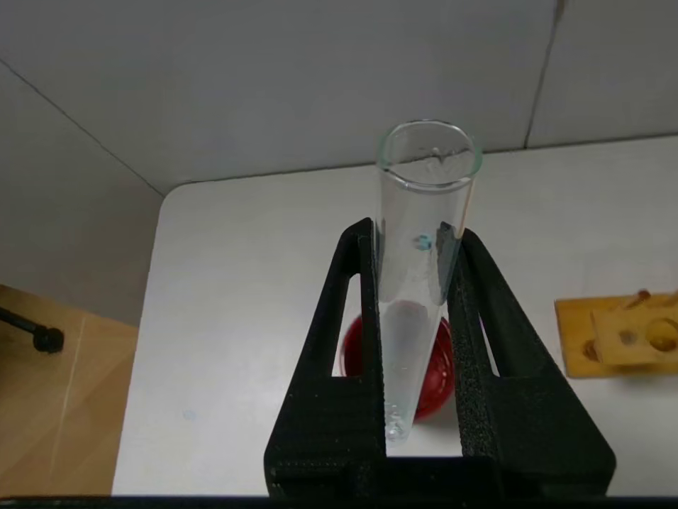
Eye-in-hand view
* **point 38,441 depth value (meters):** 1.267
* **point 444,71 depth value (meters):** 0.355
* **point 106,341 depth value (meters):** 1.336
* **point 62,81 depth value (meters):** 0.376
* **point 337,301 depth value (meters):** 0.105
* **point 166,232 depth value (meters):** 0.505
